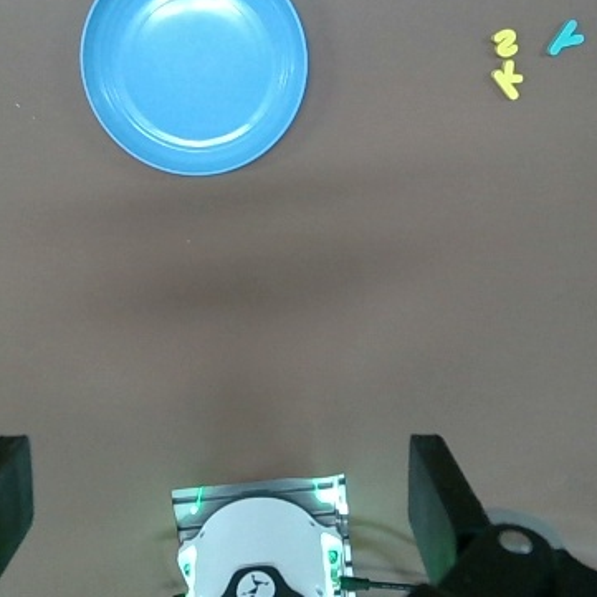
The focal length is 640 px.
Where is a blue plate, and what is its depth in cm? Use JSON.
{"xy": [194, 38], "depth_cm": 57.1}
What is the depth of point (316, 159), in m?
0.61
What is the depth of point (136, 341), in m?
0.66
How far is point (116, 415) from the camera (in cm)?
68.2
